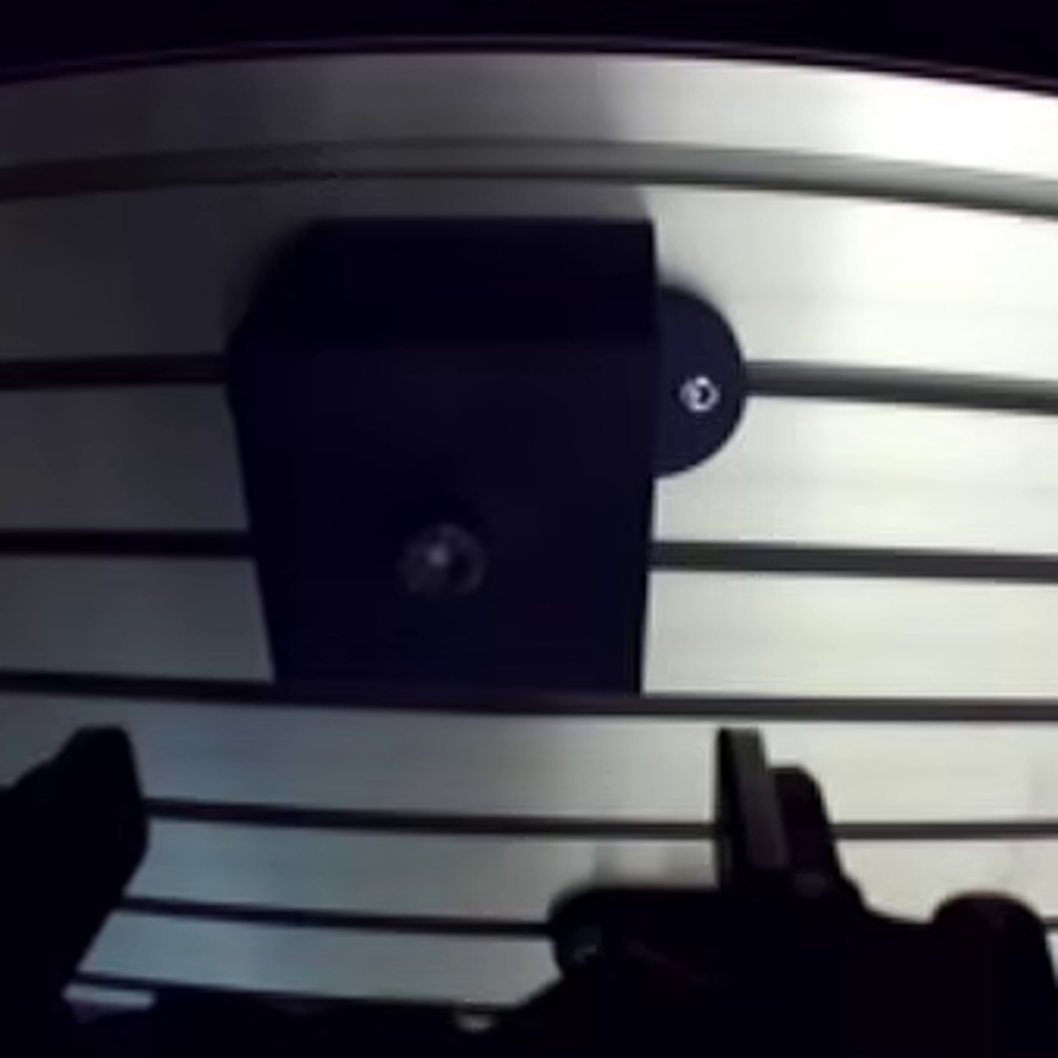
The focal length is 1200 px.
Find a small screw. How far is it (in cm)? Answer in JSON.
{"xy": [444, 550], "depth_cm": 20.9}
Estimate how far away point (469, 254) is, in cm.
23.0
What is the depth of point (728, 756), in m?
0.158
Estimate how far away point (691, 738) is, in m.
0.339
